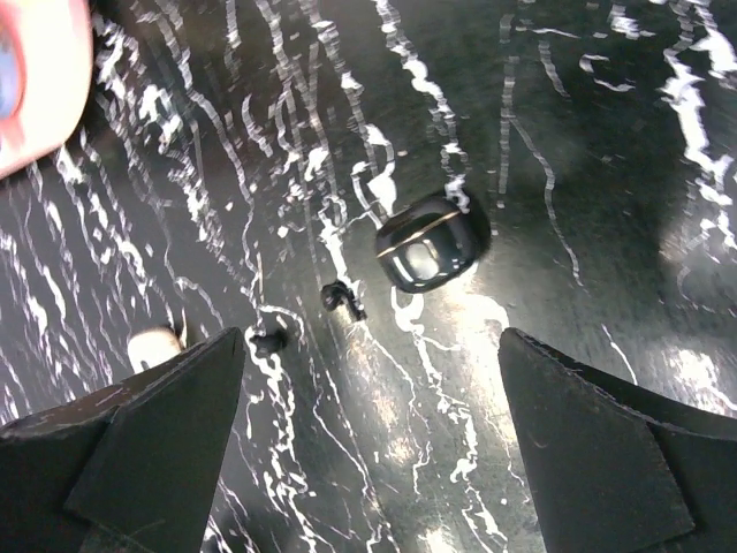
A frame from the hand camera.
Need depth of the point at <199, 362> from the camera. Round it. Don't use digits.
eleven centimetres

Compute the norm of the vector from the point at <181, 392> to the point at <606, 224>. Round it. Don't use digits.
nineteen centimetres

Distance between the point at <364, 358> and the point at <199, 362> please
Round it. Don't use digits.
nineteen centimetres

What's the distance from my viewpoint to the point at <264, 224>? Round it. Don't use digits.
thirty centimetres

